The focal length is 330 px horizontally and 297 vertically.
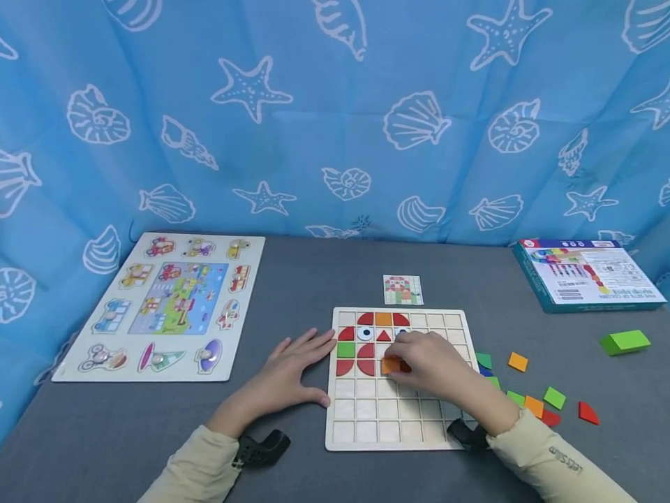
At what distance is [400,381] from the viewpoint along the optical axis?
1.405 ft

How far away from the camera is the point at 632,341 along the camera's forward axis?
0.47m

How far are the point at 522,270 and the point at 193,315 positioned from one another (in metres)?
0.59

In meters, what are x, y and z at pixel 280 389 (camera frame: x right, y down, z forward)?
(-0.065, 0.188, 0.418)

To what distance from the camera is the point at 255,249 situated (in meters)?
0.66

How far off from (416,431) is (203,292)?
0.41 meters

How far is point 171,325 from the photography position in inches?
21.49

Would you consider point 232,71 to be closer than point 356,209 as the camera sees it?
Yes

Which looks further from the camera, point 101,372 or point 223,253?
point 223,253

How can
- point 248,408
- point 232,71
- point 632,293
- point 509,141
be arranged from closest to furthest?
1. point 248,408
2. point 232,71
3. point 509,141
4. point 632,293

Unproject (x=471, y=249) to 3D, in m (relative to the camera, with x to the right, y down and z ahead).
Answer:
(0.285, -0.005, 0.663)

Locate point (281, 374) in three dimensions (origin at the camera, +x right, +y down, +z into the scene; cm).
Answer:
(-6.6, 17.2, 43.1)

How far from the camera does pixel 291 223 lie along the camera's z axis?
672 mm

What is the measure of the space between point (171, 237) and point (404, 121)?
0.49 meters

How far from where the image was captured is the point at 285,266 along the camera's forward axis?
2.079 ft

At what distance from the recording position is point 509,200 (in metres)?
0.56

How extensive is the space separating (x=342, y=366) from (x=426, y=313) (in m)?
0.17

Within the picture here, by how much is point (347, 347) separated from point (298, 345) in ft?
0.24

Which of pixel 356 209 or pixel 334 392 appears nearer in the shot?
pixel 334 392

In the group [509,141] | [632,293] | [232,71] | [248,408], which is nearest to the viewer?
[248,408]

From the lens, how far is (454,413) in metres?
0.43

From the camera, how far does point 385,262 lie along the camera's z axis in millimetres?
637

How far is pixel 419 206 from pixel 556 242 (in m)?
0.31
